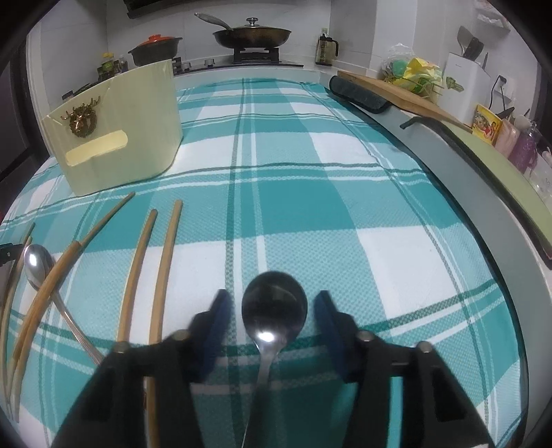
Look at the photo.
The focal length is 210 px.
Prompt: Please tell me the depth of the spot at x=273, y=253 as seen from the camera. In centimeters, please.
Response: 14.5 cm.

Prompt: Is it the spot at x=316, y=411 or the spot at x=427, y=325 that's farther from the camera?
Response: The spot at x=427, y=325.

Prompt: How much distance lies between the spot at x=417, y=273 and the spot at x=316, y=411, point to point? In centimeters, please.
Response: 12.1 cm.

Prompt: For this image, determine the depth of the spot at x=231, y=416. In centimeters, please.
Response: 8.0 cm.

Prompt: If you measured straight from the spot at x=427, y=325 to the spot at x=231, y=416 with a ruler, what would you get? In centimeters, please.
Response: 13.5 cm.

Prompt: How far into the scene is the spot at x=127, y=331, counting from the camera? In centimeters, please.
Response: 10.2 cm.

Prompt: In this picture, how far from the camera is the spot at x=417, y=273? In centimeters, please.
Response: 13.4 cm.

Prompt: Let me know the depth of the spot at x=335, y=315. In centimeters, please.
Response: 9.0 cm.

